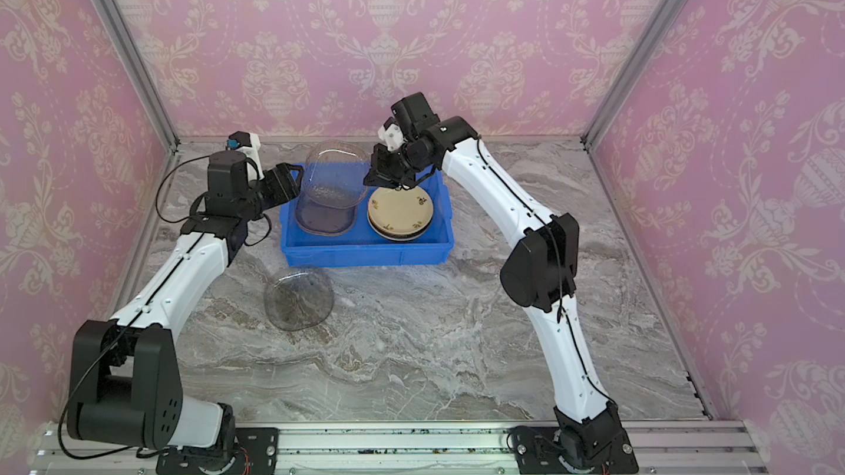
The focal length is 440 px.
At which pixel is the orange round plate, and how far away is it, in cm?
(379, 232), 100.2 cm
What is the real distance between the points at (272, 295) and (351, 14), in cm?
64.2
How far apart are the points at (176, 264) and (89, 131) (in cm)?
54.0
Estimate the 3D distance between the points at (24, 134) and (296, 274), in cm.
56.4
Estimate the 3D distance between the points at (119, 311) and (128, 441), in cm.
12.7
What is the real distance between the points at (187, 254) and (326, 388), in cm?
42.4
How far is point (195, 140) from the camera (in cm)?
127.1
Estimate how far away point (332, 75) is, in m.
1.107
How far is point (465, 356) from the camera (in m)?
0.860
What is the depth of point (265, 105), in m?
1.184
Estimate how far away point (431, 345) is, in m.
0.874
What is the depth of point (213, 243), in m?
0.598
